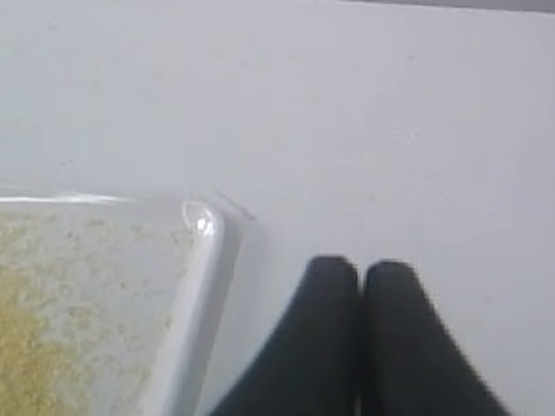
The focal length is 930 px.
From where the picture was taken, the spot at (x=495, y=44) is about 716 mm away.
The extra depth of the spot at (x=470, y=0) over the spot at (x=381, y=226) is 428 mm.
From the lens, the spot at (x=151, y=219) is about 567 mm away.
